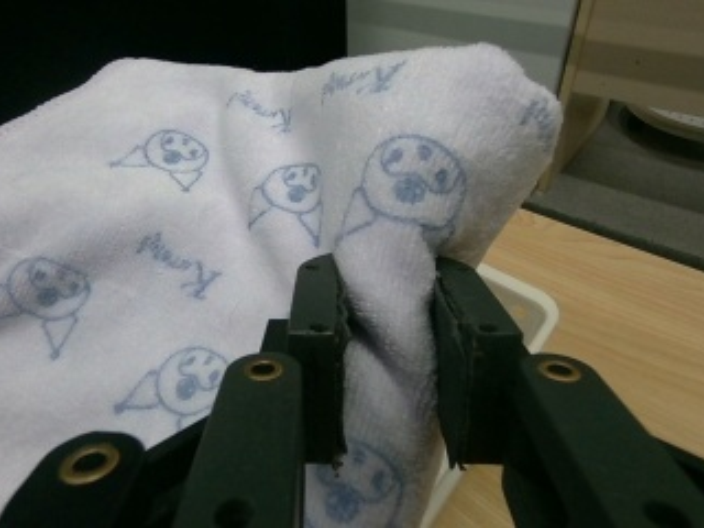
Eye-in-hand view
Along the viewing direction, how far away is the spot at (x=265, y=265)?
[1] 0.078 meters
[2] 0.113 meters
=> 2
Calculate the distance from the spot at (x=482, y=269) to the spot at (x=265, y=265).
[1] 0.206 meters
[2] 0.372 meters
=> 1
Which is the closer of the two, the spot at (x=7, y=102) or the spot at (x=419, y=278)?
[1] the spot at (x=419, y=278)
[2] the spot at (x=7, y=102)
=> 1
Need to know the nearer one: the spot at (x=689, y=89) or the spot at (x=394, y=82).
[1] the spot at (x=394, y=82)
[2] the spot at (x=689, y=89)
=> 1
how about the spot at (x=482, y=269), is it farther than 0.5 meters from the camera
[1] Yes
[2] No
=> 2
Say the depth of the spot at (x=326, y=126).
[1] 0.112 meters
[2] 0.165 meters
=> 1
Give an estimate of the distance between the spot at (x=689, y=89) and the spot at (x=394, y=82).
[1] 0.401 meters
[2] 1.340 meters
[3] 0.896 meters
[4] 0.599 meters
=> 2
